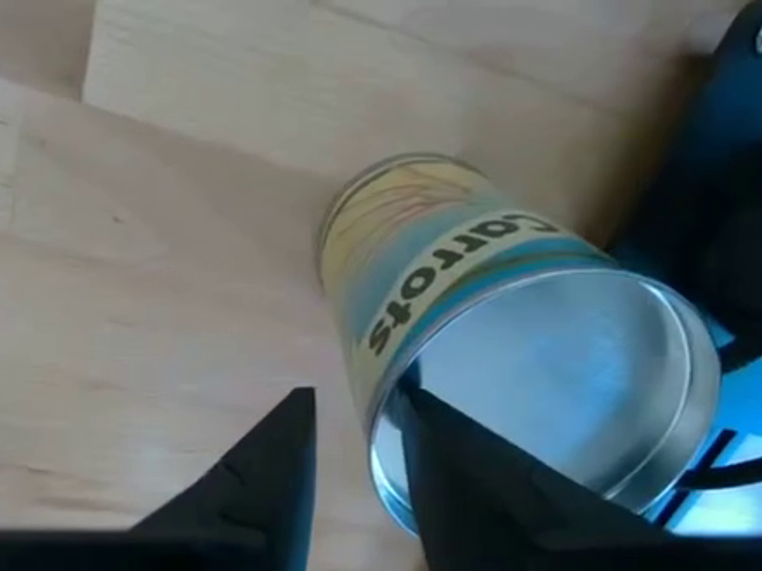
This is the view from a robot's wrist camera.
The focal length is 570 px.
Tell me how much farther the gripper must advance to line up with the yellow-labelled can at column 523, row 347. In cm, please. 1.2
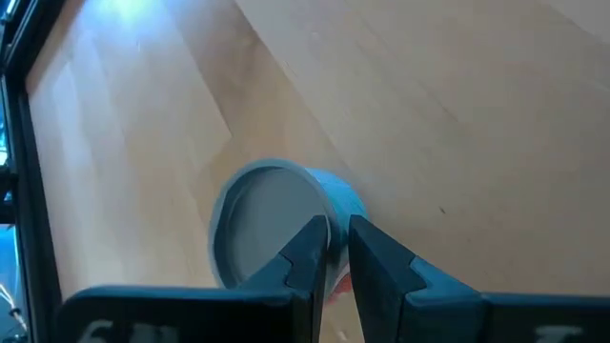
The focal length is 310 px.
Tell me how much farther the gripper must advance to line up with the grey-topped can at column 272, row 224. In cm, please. 1.2
